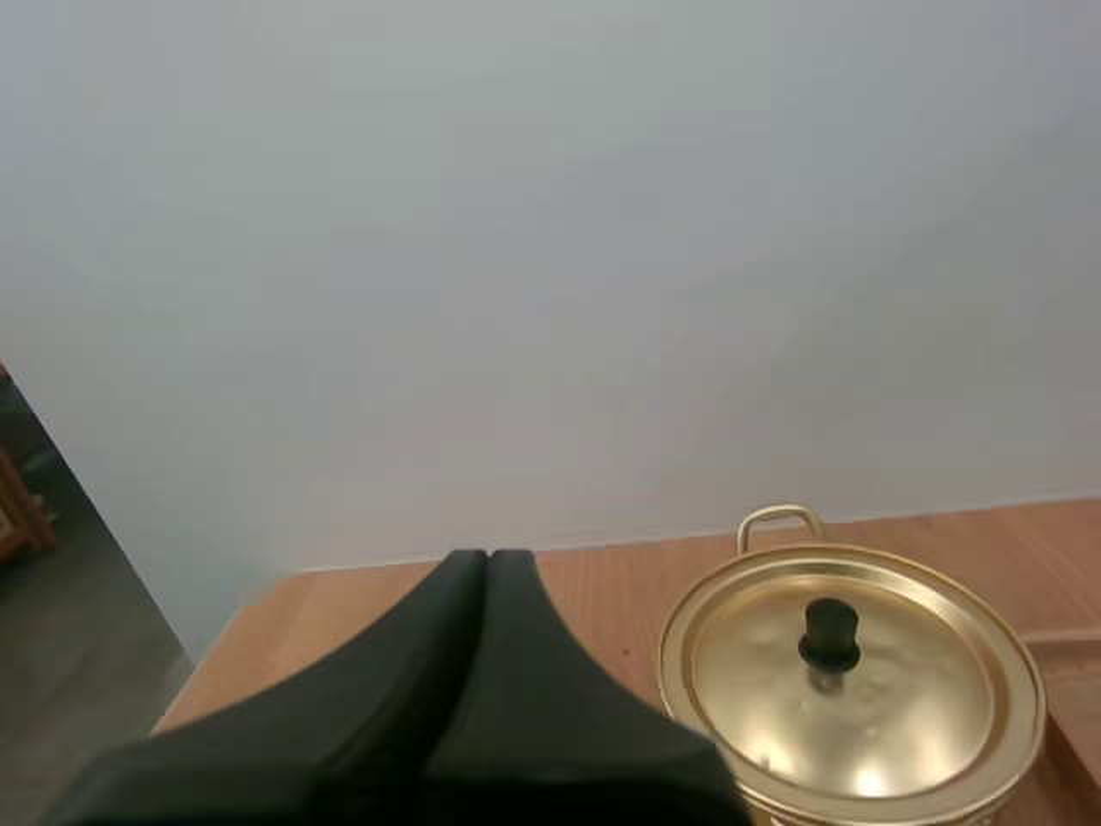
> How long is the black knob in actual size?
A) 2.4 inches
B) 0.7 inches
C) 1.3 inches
C) 1.3 inches
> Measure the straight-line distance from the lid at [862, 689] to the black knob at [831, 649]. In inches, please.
0.8 inches
